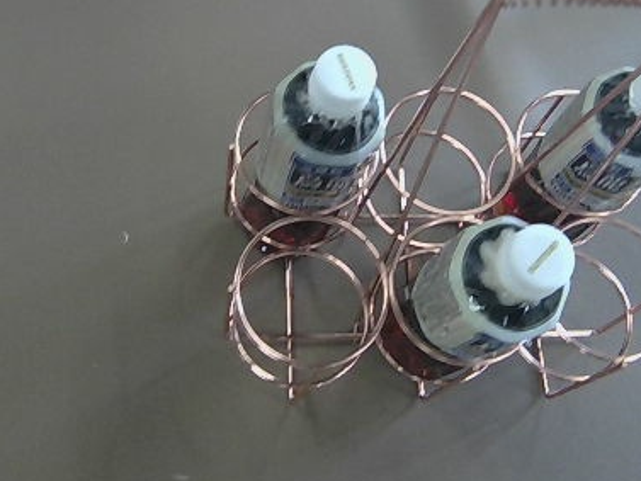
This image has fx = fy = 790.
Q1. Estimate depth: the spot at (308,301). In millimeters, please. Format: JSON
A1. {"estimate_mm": 550}

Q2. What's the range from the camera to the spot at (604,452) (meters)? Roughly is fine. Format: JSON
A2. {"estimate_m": 0.54}

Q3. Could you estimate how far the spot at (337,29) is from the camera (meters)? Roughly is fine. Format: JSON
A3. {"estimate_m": 0.63}

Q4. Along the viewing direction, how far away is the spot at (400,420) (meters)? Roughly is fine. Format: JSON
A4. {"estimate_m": 0.53}

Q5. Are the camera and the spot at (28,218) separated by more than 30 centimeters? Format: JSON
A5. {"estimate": true}

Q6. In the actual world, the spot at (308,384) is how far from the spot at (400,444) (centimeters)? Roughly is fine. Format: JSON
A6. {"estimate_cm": 7}

